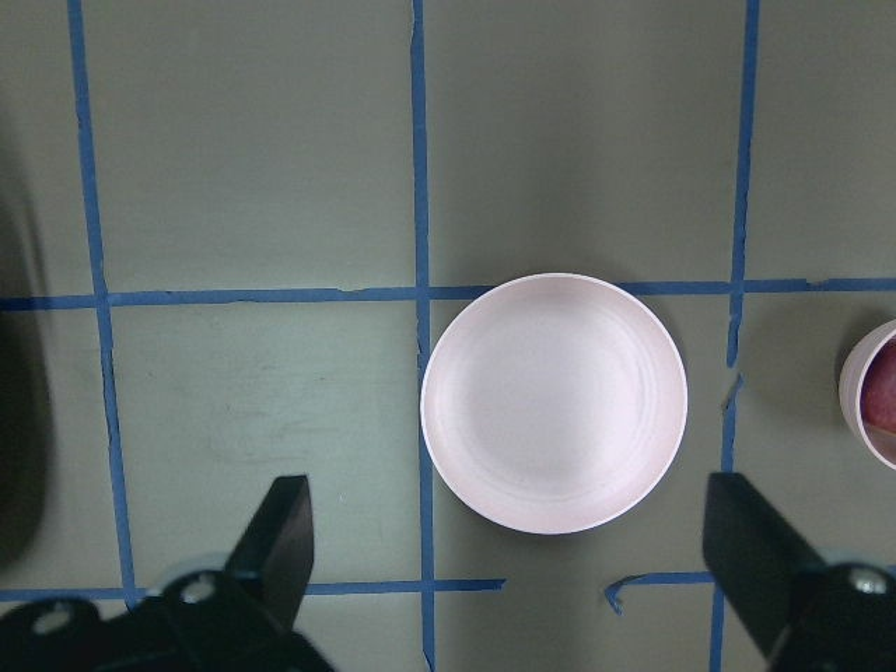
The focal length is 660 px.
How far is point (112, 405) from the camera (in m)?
0.50
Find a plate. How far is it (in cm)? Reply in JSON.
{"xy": [555, 402], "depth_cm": 50.7}
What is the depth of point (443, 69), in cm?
47.1
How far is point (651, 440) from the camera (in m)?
0.50
